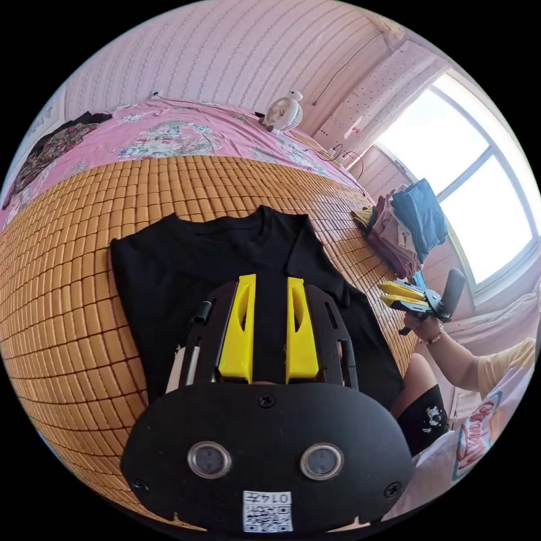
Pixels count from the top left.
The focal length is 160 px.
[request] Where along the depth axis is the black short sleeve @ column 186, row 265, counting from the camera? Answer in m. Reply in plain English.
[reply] The black short sleeve @ column 186, row 265 has a depth from the camera of 0.202 m.
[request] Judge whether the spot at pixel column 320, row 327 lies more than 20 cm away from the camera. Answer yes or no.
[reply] No
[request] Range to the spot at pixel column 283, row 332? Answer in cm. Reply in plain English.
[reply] The camera sees the spot at pixel column 283, row 332 at a depth of 22.5 cm.
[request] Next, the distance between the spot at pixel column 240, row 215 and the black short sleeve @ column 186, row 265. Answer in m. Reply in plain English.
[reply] Between the spot at pixel column 240, row 215 and the black short sleeve @ column 186, row 265, the distance is 0.153 m.
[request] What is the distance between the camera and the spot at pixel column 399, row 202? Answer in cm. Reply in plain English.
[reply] From the lens, the spot at pixel column 399, row 202 is about 39.5 cm away.
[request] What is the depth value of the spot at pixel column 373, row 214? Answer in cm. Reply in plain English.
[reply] Relative to the camera, the spot at pixel column 373, row 214 sits at a depth of 56.0 cm.
